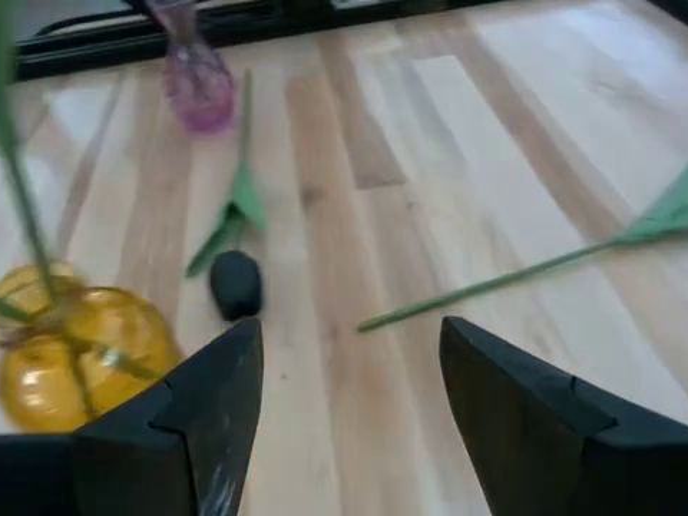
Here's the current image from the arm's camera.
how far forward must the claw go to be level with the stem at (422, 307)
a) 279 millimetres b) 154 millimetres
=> b
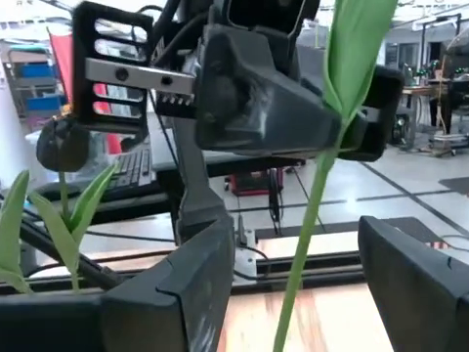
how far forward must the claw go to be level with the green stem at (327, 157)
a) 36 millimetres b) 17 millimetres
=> b
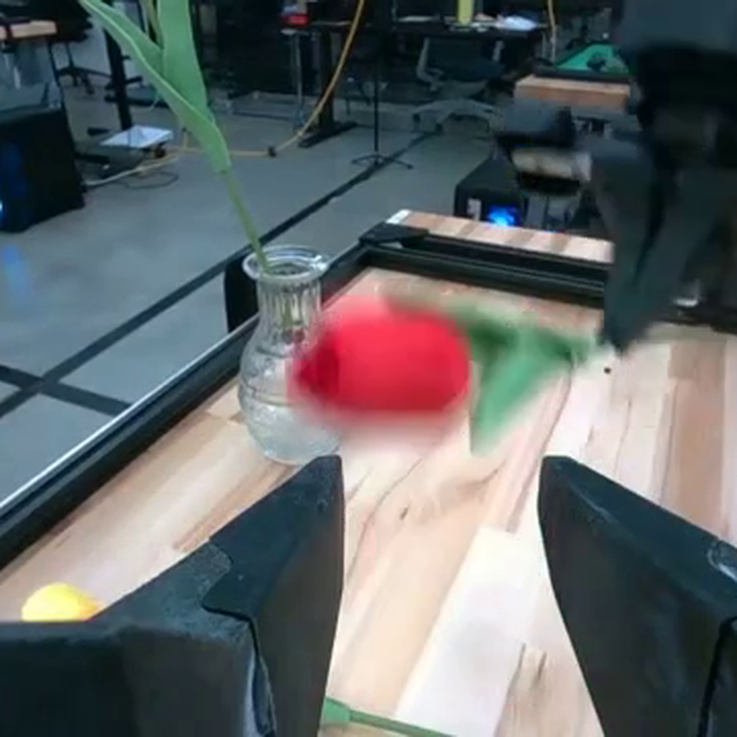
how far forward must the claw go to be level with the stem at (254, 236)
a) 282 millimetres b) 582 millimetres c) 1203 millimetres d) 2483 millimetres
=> a
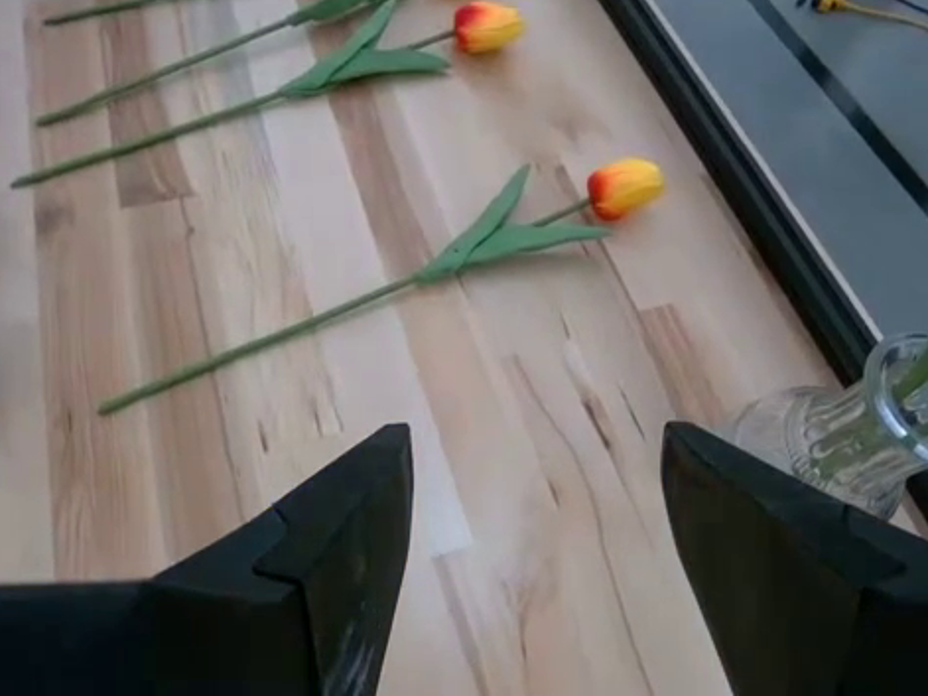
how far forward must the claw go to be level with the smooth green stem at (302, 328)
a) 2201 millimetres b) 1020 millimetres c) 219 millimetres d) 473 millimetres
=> c
